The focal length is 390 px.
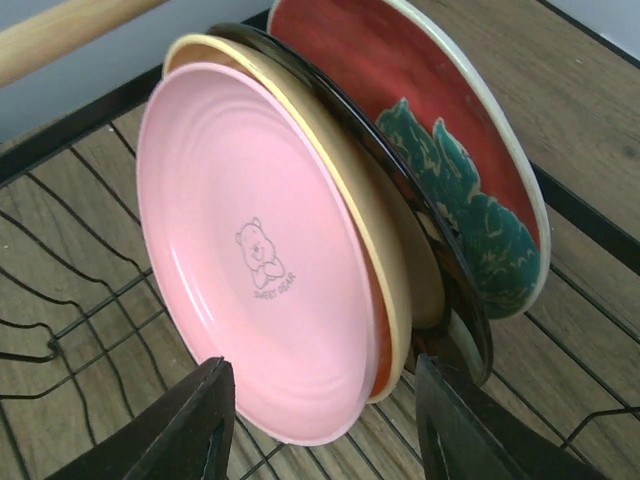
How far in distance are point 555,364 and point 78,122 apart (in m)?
0.359

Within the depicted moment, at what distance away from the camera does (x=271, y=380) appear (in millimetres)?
230

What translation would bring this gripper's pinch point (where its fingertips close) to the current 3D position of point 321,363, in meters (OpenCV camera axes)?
(0.000, 0.031, 0.110)

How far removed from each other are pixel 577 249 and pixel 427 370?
0.310 metres

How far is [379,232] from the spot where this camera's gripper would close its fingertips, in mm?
56

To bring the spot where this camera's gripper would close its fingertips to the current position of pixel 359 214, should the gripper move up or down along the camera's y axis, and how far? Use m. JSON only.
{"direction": "up", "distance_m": 0.043}

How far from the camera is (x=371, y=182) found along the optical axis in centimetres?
13.7

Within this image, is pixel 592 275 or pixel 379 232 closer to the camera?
pixel 379 232

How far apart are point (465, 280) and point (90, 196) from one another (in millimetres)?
368

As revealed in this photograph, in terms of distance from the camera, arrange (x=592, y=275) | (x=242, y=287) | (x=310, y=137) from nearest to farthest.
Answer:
(x=310, y=137) < (x=242, y=287) < (x=592, y=275)

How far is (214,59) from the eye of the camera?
0.164 m

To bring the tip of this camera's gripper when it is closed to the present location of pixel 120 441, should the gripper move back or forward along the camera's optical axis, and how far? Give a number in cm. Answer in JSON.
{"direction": "back", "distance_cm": 3.7}

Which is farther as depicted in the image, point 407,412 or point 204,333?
point 204,333

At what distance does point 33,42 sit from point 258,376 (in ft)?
0.681

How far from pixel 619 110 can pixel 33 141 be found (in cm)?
49.3

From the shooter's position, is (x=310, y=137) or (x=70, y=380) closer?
(x=310, y=137)

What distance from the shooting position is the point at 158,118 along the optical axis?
0.217 metres

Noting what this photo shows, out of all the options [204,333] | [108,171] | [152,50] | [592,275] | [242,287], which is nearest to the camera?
[242,287]

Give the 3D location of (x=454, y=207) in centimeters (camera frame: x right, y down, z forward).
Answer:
(7.0, -1.7, 20.1)

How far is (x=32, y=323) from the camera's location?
0.327 meters

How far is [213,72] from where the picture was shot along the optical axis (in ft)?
0.570

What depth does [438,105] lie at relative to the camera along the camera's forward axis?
0.569 ft

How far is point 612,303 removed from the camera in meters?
0.304

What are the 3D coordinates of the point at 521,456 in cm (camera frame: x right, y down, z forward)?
(2.8, 3.0, 5.4)

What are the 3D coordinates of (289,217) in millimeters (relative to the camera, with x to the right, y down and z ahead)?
(-14, -11, 193)

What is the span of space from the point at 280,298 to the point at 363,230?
0.104 meters

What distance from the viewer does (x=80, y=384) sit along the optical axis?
304mm
